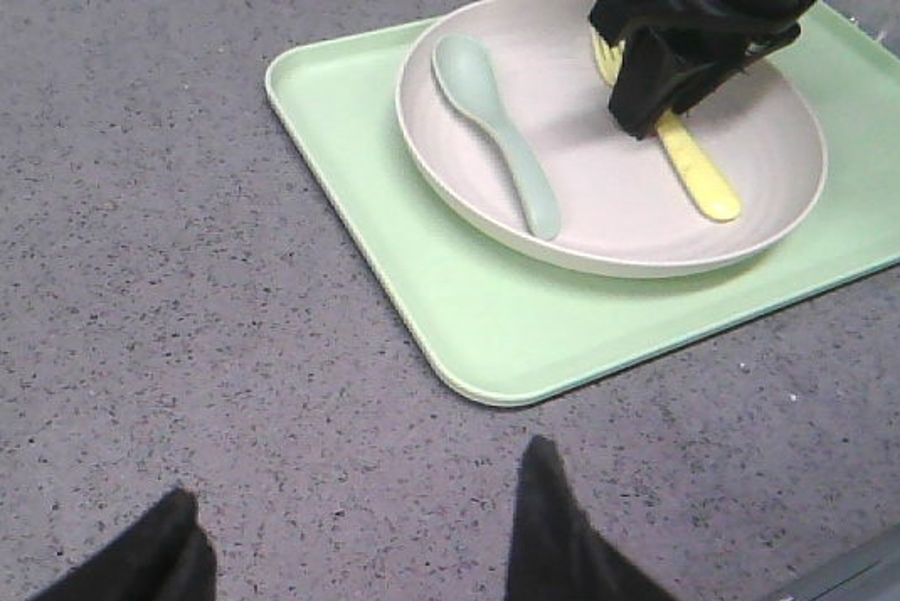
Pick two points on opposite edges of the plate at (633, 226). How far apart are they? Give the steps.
Actual size ≈ 21.7 cm
Edge pixels: (399, 74), (808, 212)
Size in pixels = √((808 − 399)² + (212 − 74)²) = 432 px
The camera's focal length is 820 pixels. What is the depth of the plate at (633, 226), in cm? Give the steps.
Distance from the camera = focal length × actual size / size in pixels = 820 × 21.7 / 432 = 41.2 cm
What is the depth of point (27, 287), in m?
0.380
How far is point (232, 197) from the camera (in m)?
0.423
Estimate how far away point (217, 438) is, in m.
0.339
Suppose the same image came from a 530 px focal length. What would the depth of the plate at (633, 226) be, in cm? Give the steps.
Distance from the camera = focal length × actual size / size in pixels = 530 × 21.7 / 432 = 26.6 cm
